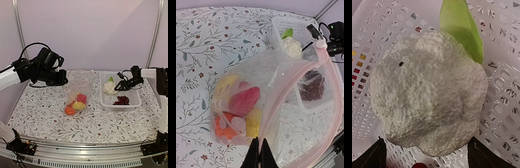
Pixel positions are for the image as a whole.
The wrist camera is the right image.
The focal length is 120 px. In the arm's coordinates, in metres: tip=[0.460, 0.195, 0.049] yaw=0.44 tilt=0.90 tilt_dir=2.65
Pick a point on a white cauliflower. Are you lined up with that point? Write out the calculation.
White cauliflower: at (428, 94)
Spot straight below the gripper: (426, 144)
Offset right in the picture ≈ 0.021 m
Offset up in the picture ≈ 0.039 m
Picture right, in the arm's axes = (cos(yaw), sin(yaw)) = (cos(0.44), sin(0.44)) = (0.905, 0.426)
Picture up, in the arm's axes = (-sin(yaw), cos(yaw)) = (-0.426, 0.905)
Move = offset right · picture right + offset up · picture up = 0.021 · (0.905, 0.426) + 0.039 · (-0.426, 0.905) = (0.002, 0.044) m
Target = tip + move = (0.460, 0.195) + (0.002, 0.044) = (0.462, 0.239) m
Distance to move = √(0.002² + 0.044²) = 0.044 m
Lined up (within 0.02 m)? 0.044 ≥ 0.02, so no
